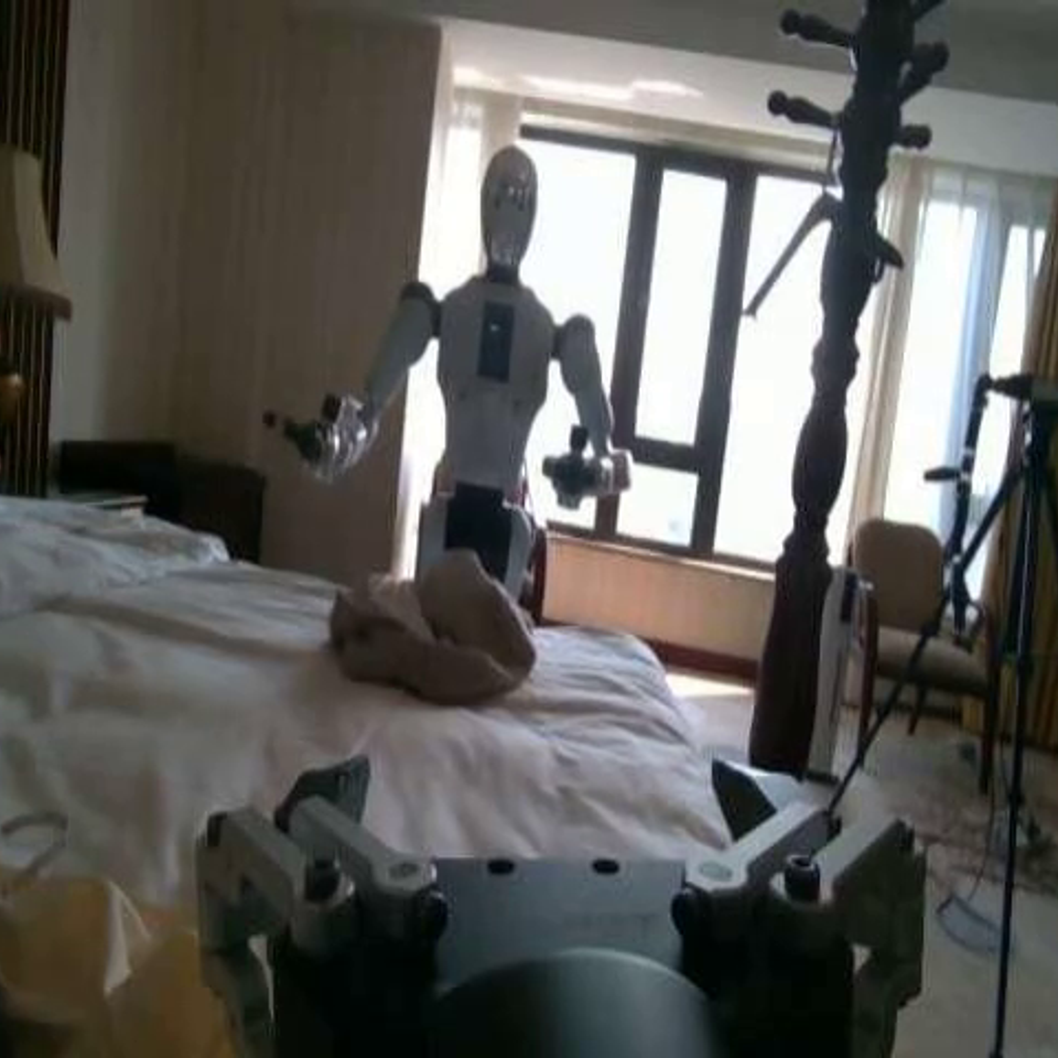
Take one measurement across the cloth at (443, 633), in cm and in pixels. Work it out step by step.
True size ≈ 29.9 cm
Opposite edges: (342, 667), (518, 609)
Apparent size = √((518 - 342)² + (667 - 609)²) = 185 px
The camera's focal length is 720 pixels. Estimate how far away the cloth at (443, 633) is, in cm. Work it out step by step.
Distance = focal length × true size / apparent size = 720 × 29.9 / 185 = 116.4 cm
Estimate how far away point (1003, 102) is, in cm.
312.3
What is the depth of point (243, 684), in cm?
96.7
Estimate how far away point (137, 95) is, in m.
2.942
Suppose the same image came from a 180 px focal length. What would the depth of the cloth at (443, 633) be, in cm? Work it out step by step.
Distance = focal length × true size / apparent size = 180 × 29.9 / 185 = 29.1 cm
